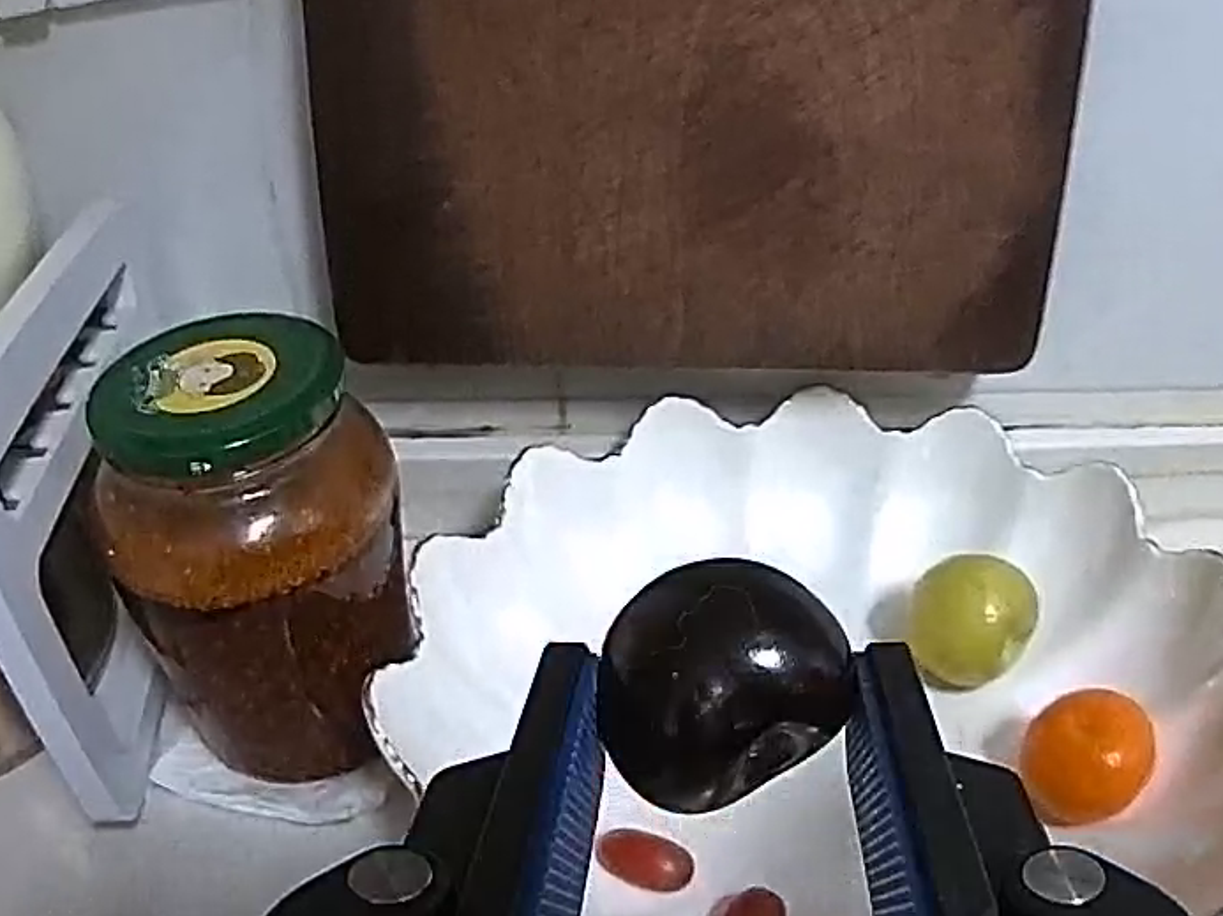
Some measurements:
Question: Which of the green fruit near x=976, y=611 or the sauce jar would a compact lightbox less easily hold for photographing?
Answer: The sauce jar

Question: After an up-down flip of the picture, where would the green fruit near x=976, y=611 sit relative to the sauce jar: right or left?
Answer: Right

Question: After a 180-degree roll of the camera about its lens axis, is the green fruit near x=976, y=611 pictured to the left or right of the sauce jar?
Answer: Left

